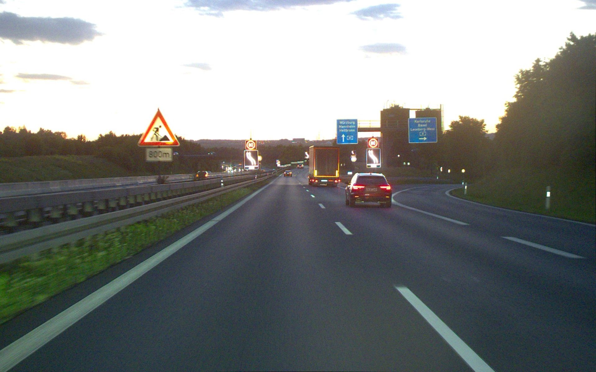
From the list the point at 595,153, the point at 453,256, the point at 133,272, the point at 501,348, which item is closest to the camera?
the point at 501,348

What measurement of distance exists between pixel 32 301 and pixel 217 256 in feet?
23.0

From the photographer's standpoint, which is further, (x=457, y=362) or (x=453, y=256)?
(x=453, y=256)

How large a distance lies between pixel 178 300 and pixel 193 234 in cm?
1205

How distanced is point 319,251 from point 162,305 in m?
8.04

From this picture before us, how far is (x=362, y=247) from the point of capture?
2062 cm

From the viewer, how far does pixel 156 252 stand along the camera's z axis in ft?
62.8

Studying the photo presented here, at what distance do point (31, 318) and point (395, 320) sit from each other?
366 cm

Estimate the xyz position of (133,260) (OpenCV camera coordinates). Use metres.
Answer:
(-2.66, 1.28, 17.41)

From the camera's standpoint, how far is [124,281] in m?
14.3

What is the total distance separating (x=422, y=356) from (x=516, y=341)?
1.22 metres

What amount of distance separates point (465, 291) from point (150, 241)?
966 cm

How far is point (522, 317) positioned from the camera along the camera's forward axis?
35.7 ft

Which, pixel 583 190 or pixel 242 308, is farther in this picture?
pixel 583 190

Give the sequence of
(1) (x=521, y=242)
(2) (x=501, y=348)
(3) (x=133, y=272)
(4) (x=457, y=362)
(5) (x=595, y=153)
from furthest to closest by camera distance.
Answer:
1. (5) (x=595, y=153)
2. (1) (x=521, y=242)
3. (3) (x=133, y=272)
4. (2) (x=501, y=348)
5. (4) (x=457, y=362)

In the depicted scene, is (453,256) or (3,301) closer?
(3,301)

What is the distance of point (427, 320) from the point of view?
10700 millimetres

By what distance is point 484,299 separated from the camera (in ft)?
40.9

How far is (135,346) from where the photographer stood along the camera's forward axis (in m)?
9.04

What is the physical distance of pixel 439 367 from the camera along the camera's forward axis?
828 centimetres

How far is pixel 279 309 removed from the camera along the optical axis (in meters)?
11.4

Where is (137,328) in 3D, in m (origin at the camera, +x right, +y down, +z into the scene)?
(-1.50, 1.37, 10.07)

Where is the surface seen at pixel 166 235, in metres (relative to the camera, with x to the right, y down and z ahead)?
(-2.91, 1.19, 23.84)
